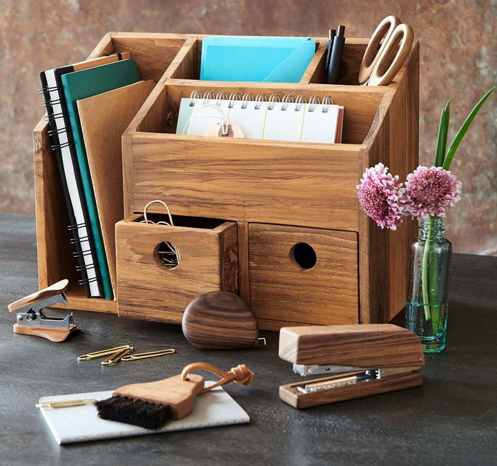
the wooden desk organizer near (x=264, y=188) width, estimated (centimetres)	33.9
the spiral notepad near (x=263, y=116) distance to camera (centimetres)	109.2
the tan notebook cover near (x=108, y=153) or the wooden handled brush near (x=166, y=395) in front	wooden handled brush
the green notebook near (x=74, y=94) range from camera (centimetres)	110.1
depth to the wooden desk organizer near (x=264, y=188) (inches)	41.4
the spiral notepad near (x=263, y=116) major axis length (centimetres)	14.6
